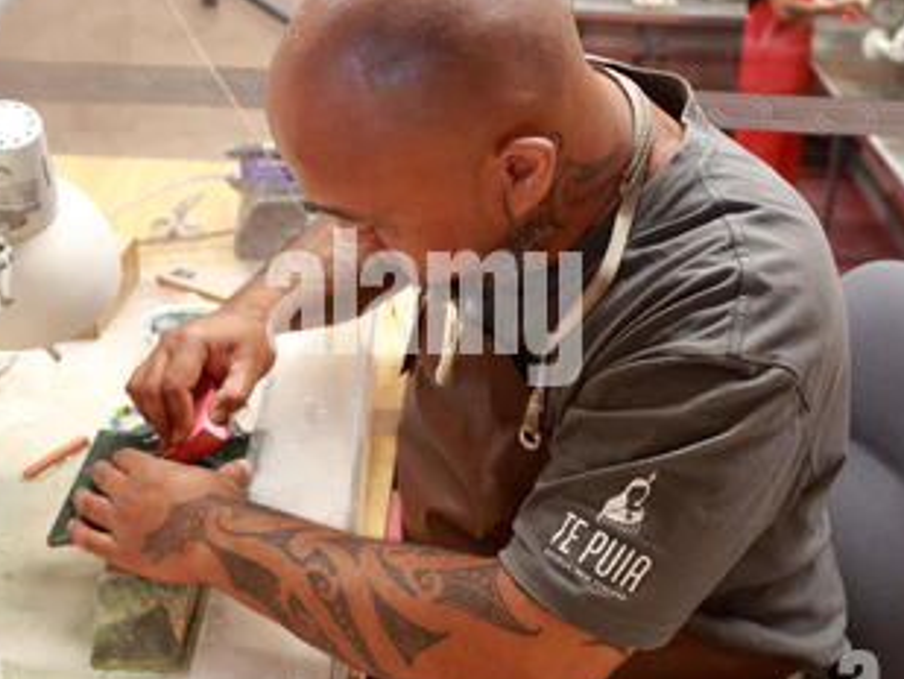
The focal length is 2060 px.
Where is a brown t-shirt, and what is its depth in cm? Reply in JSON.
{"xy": [700, 425], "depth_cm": 179.3}
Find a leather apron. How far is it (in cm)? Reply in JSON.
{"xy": [478, 516], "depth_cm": 207.6}
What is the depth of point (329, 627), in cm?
192.2
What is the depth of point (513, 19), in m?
1.755
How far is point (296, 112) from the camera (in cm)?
178.9
